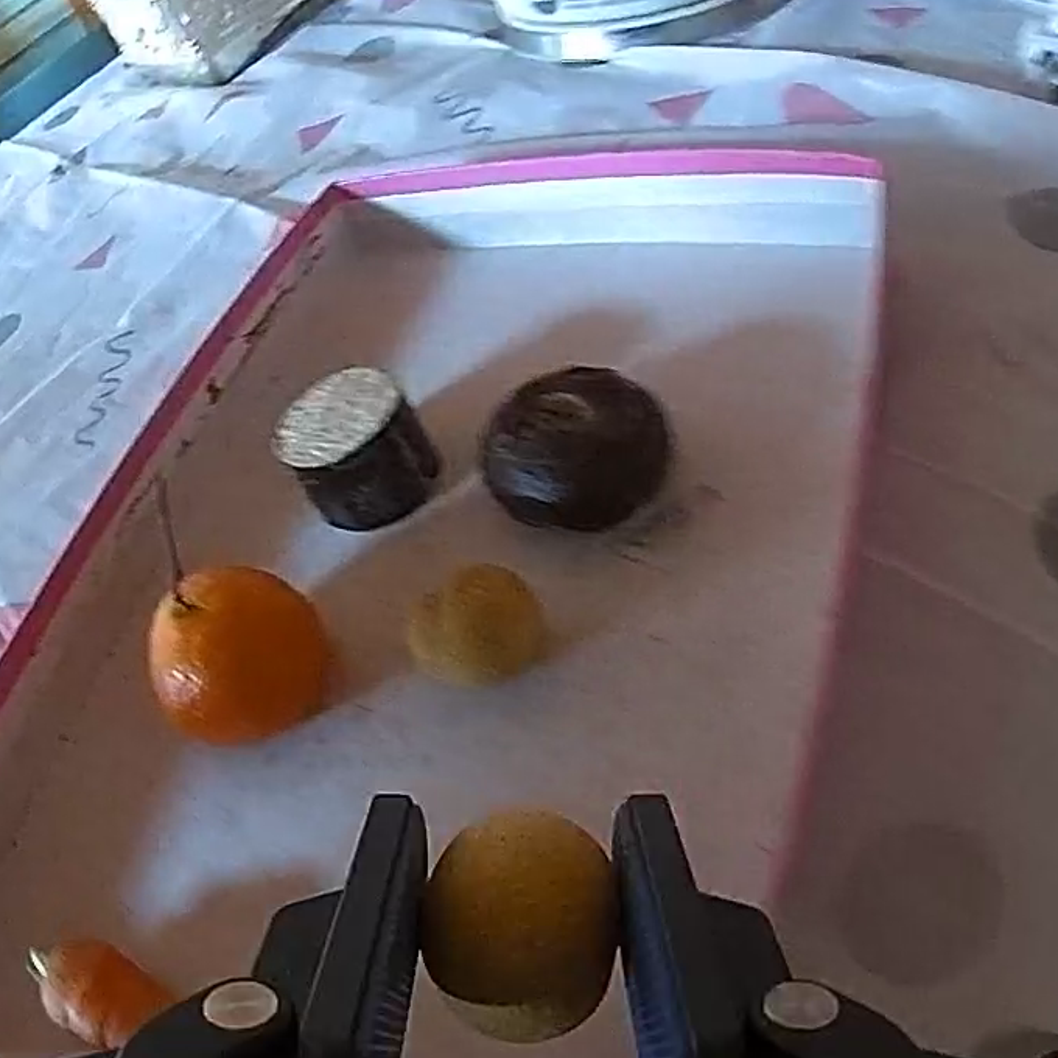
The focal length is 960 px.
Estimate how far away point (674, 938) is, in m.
0.087
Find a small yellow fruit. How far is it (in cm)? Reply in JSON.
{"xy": [479, 623], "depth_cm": 18.9}
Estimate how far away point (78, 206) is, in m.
0.466
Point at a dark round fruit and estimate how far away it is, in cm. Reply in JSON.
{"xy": [576, 447], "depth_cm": 20.8}
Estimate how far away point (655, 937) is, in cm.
8.8
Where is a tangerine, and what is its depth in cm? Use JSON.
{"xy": [238, 644], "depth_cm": 19.3}
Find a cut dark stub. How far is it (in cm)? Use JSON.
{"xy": [360, 447], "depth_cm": 22.2}
